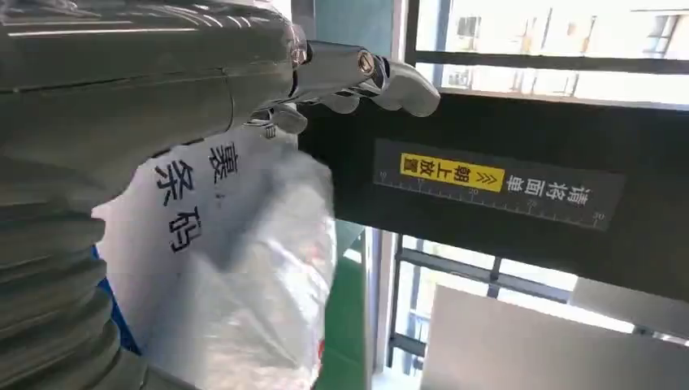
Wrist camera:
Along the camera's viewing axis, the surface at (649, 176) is 0.25 m out.
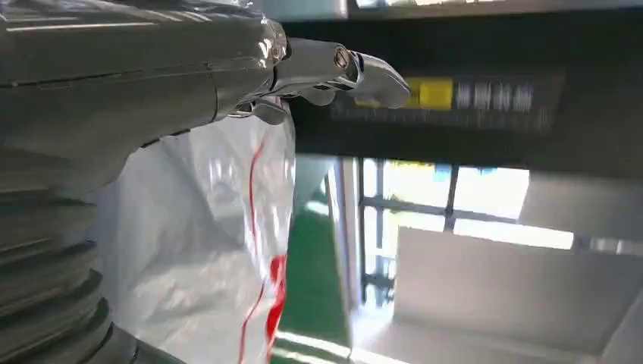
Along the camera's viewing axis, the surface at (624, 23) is 0.23 m out.
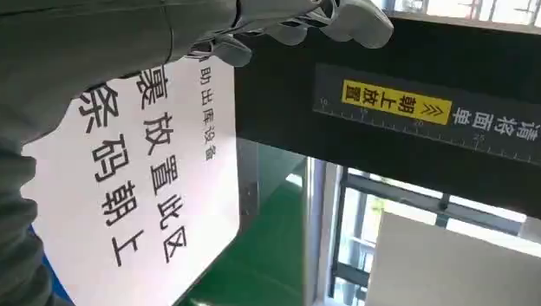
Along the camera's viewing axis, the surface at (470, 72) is 0.27 m out.
